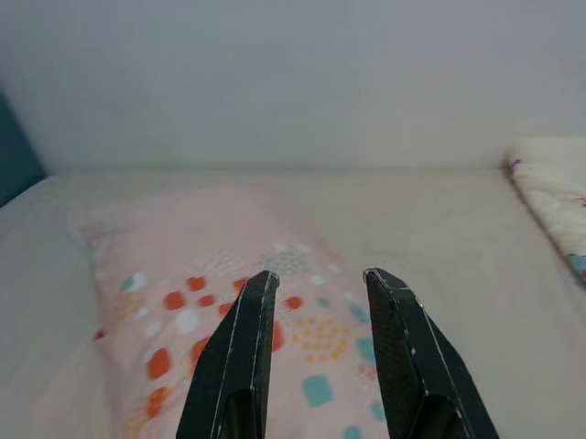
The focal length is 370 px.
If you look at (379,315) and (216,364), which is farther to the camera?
(379,315)

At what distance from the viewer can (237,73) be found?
830 mm

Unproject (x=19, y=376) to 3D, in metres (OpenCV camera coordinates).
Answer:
(-0.386, 0.215, 0.518)

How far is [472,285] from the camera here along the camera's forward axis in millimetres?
622

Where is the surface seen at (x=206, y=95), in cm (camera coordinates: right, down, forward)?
(-20.8, -29.3, 85.8)

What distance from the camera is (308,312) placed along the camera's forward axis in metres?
0.383

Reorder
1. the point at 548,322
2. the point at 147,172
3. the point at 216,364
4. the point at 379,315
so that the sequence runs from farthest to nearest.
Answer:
1. the point at 147,172
2. the point at 548,322
3. the point at 379,315
4. the point at 216,364

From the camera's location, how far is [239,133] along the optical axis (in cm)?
90.4

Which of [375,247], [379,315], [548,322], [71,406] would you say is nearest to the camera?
[379,315]

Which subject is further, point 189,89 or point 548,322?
point 189,89

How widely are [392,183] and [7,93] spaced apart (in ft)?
3.118

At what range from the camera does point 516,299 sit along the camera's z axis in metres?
0.595

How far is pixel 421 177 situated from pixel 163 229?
61.9 cm

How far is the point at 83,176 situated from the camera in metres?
0.946

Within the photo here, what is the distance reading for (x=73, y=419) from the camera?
0.464 m

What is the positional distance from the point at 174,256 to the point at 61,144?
0.721m

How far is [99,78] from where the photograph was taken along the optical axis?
85.6 cm

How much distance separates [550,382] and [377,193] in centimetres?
47.8

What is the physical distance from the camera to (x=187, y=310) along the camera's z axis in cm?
38.6

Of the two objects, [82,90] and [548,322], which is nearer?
[548,322]

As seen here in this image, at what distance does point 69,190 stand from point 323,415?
2.808ft

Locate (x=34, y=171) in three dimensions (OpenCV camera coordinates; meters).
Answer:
(-0.684, -0.133, 0.964)

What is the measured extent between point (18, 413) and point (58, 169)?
2.364 ft
